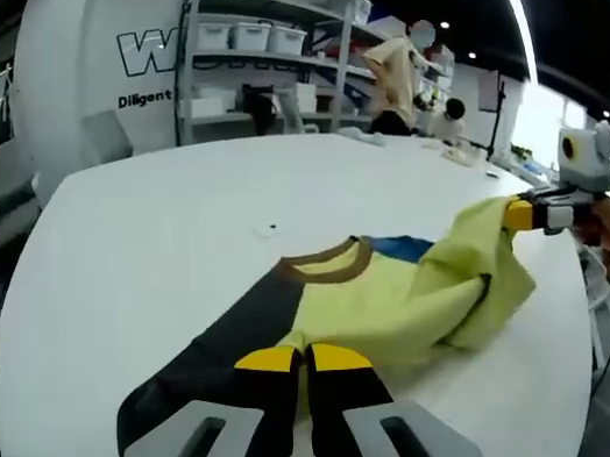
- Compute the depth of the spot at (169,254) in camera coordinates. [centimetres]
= 29.4
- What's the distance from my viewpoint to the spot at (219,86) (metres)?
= 2.057
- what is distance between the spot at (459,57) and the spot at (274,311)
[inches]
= 242.2
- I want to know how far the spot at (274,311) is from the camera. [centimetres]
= 23.8
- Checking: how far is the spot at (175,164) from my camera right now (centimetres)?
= 58.8
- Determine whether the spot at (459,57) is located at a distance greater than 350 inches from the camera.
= no
